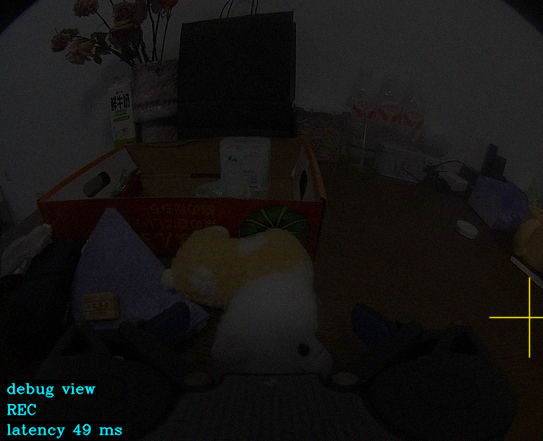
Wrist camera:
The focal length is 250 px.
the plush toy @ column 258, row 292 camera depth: 14.0 centimetres
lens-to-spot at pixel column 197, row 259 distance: 17.1 centimetres
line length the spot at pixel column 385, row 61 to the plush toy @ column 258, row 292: 61.6 centimetres
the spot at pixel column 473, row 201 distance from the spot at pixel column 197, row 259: 51.0 centimetres
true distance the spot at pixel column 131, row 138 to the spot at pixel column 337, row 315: 65.7 centimetres
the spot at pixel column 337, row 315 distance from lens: 19.4 centimetres
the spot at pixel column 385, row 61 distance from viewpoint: 43.7 centimetres
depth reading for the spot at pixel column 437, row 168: 49.4 centimetres
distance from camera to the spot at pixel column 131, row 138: 55.7 centimetres
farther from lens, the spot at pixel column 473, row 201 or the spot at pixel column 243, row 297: The spot at pixel column 473, row 201
